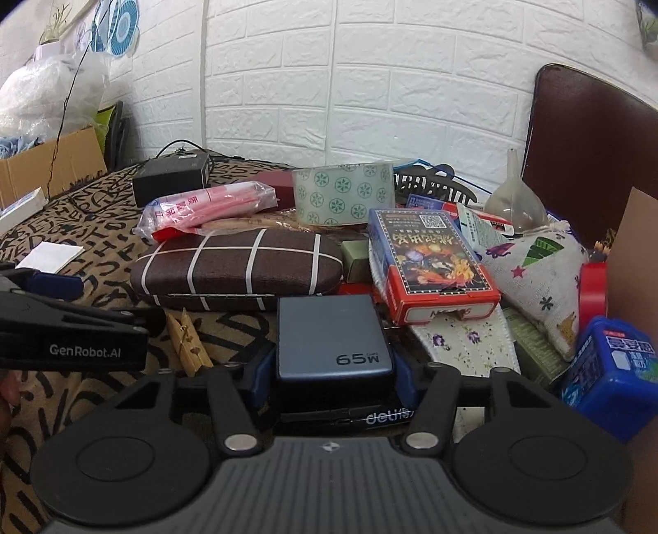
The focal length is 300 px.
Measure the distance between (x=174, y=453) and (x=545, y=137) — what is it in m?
0.42

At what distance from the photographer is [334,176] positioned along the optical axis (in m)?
0.20

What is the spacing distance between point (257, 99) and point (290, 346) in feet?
1.60

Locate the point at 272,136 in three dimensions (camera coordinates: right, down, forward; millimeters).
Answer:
(-100, -231, 473)

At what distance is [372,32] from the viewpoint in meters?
0.32

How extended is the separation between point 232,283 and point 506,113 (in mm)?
373

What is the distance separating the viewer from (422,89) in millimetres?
334

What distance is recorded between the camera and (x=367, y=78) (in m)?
0.36

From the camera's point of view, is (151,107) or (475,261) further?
(151,107)

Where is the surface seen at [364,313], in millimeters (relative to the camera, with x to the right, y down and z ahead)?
(14, 17, 120)

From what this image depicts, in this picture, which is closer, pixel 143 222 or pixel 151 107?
pixel 143 222

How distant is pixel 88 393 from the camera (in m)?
0.10

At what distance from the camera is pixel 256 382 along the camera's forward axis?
83 millimetres

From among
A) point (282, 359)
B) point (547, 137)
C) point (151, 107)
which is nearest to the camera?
point (282, 359)

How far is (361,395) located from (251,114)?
51.2 cm

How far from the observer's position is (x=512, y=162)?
0.25 m

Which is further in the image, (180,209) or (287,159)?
(287,159)

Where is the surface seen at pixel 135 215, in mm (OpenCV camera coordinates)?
(-221, -63, 284)

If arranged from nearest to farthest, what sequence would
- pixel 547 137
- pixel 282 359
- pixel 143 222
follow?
pixel 282 359 → pixel 143 222 → pixel 547 137

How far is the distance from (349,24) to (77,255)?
451 millimetres

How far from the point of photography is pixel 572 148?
0.25m

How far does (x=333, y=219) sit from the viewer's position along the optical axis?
0.21 metres

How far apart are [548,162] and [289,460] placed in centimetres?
39.9
